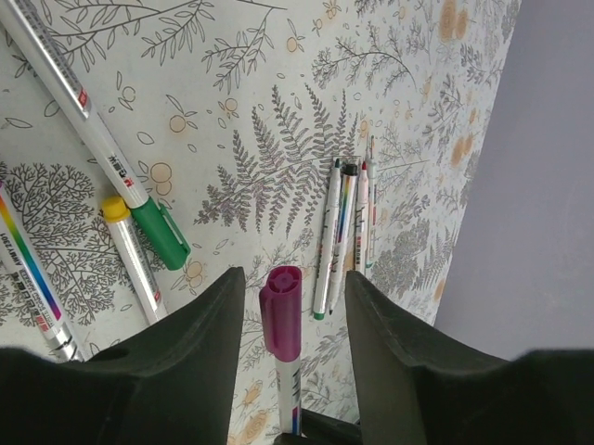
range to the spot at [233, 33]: 7.7 in
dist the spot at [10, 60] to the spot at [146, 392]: 5.2 in
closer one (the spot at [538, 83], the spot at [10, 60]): the spot at [10, 60]
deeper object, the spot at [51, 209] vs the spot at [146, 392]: the spot at [51, 209]
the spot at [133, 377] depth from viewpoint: 1.8 in
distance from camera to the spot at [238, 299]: 4.9 in
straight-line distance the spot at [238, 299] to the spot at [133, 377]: 3.1 in
